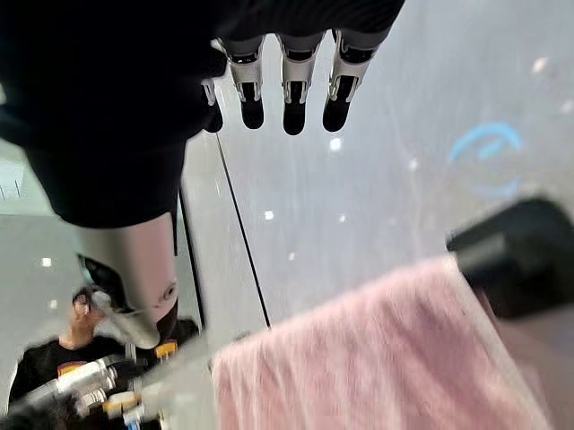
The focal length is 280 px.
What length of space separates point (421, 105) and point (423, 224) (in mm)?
129

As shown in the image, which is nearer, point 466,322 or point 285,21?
point 285,21

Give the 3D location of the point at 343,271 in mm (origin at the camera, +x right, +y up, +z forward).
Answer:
(83, -51, 338)

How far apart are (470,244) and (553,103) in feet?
0.405

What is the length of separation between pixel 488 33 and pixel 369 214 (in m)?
0.196

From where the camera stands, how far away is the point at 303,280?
0.393 meters

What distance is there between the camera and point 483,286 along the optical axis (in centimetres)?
18.4

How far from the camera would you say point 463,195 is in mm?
246

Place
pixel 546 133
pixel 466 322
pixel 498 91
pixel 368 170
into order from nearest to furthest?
pixel 466 322 < pixel 546 133 < pixel 498 91 < pixel 368 170

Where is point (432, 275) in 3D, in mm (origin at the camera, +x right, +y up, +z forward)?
(107, -31, 191)

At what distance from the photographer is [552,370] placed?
0.577 ft

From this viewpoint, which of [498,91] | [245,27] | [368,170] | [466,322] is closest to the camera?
[245,27]

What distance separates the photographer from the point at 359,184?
0.345 metres

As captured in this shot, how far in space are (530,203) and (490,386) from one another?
131 mm

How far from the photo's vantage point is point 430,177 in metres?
0.273

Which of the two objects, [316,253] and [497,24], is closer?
[497,24]

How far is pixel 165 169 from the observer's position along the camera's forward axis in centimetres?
6.0

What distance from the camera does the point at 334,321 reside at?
0.248 m

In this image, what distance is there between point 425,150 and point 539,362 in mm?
195

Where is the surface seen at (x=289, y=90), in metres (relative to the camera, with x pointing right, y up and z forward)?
(0.009, 0.084, 0.170)

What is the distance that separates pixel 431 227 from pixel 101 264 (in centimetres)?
26.9

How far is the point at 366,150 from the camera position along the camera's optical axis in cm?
34.6

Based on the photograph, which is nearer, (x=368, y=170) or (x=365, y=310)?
(x=365, y=310)
